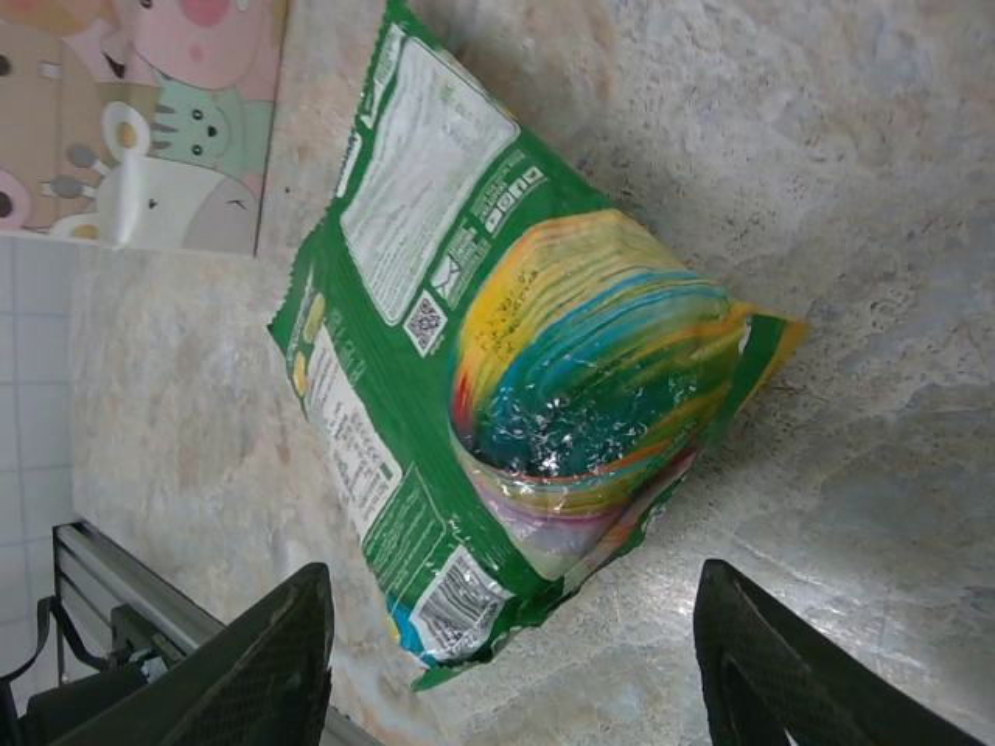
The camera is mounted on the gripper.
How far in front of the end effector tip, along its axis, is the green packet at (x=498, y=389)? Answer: 0.039 m.
